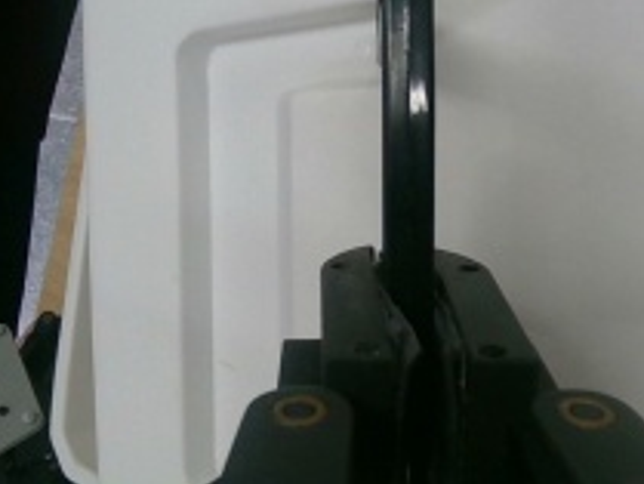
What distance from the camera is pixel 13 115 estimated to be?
117.5 cm

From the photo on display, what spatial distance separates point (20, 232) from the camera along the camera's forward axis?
1.224 m

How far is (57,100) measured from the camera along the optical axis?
1.235 metres

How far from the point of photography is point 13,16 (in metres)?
1.130
